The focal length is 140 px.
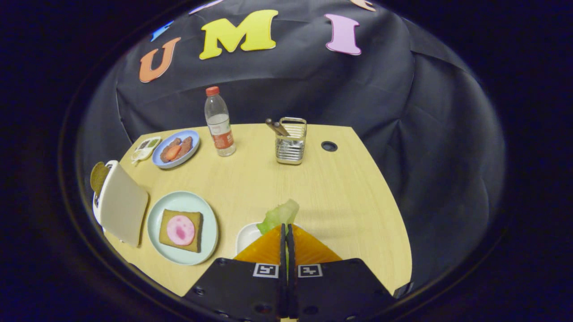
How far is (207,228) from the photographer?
0.753 feet

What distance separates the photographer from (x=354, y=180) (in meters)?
0.370

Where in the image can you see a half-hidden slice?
[98, 176]

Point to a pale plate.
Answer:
(155, 217)

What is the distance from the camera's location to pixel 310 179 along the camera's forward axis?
1.216 feet

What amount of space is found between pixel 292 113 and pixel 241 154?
0.375 meters

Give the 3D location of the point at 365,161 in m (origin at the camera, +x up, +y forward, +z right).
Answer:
(0.007, 0.427, 0.244)

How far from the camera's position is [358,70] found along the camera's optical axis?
473 millimetres

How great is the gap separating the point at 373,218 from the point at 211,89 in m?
0.525

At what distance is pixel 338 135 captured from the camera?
0.530 metres

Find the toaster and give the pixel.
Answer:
(120,203)

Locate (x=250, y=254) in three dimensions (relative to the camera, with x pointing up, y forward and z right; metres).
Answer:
(-0.074, 0.080, -0.029)

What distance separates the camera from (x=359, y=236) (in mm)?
247

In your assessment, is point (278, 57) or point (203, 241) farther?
point (278, 57)

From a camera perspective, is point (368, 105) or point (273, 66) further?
point (368, 105)

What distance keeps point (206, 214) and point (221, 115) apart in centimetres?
27.3

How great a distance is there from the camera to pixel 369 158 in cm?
43.9

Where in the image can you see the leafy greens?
(280, 215)

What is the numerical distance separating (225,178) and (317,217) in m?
0.253

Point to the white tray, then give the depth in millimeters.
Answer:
(246, 236), 239 millimeters

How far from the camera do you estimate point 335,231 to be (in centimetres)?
25.9

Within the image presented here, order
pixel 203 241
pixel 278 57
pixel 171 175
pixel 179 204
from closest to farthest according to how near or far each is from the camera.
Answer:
1. pixel 203 241
2. pixel 179 204
3. pixel 171 175
4. pixel 278 57
